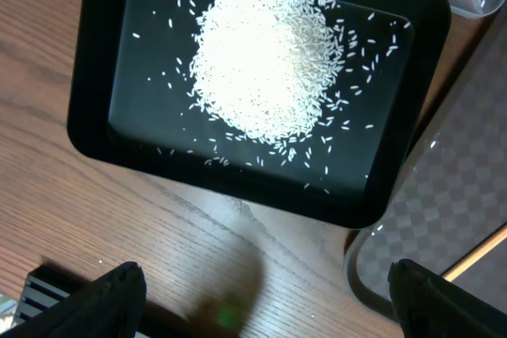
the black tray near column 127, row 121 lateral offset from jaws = Left 13 centimeters.
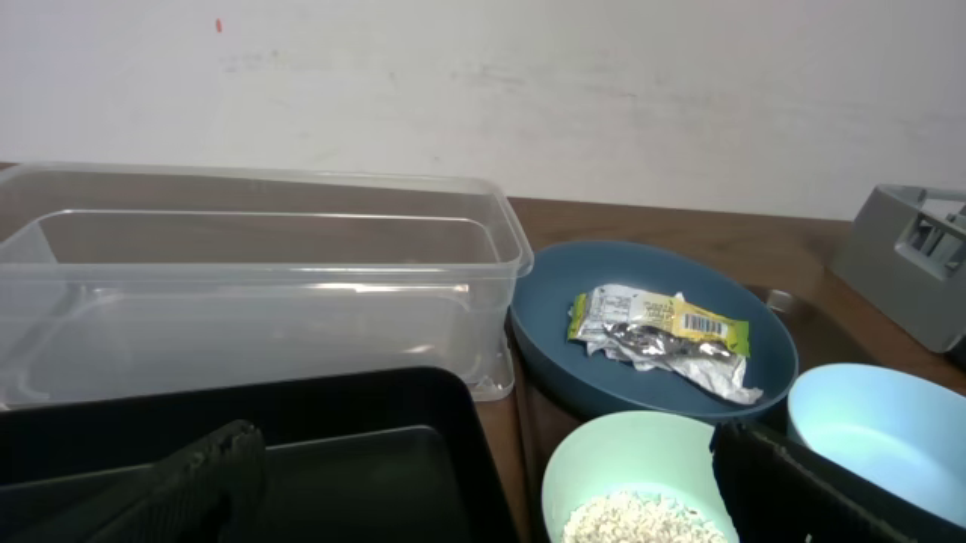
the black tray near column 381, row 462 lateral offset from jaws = Left 6 centimeters.
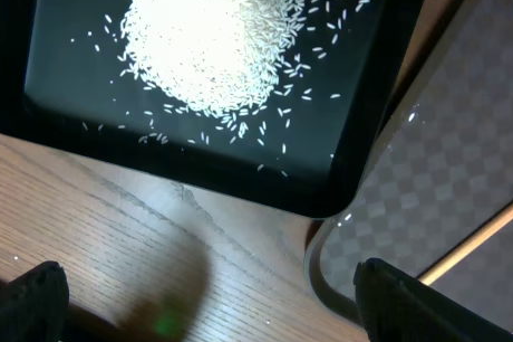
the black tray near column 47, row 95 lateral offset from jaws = Left 13 centimeters.
